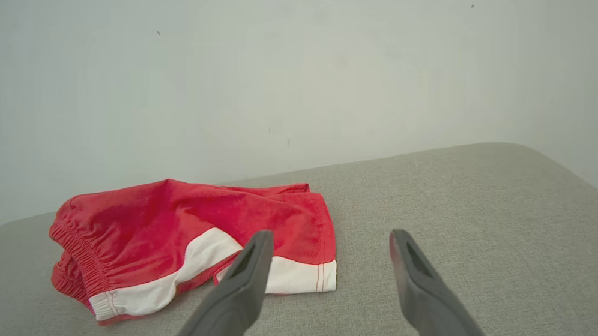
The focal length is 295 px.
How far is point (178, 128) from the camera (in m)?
0.599
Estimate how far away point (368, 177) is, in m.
0.428
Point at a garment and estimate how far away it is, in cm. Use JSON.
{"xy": [185, 231], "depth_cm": 28.3}
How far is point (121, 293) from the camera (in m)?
0.251
